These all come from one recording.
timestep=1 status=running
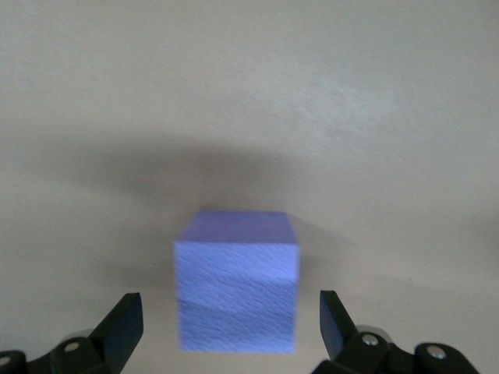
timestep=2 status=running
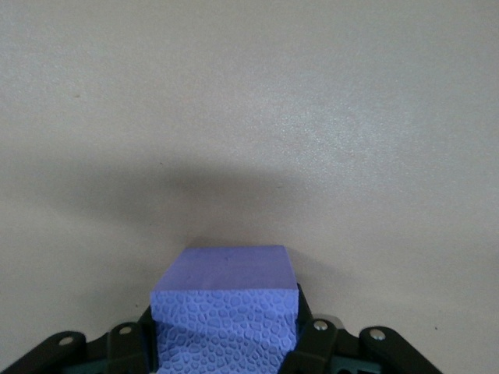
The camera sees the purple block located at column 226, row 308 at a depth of 0.122 metres.
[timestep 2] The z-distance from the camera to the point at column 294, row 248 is 0.171 metres.
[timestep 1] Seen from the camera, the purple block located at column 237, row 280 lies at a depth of 0.145 metres.
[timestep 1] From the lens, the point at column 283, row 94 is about 0.185 metres away.
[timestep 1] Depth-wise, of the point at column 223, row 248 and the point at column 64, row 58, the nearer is the point at column 223, row 248.
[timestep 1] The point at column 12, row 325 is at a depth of 0.213 metres.
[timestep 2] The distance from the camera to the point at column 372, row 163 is 0.166 metres.
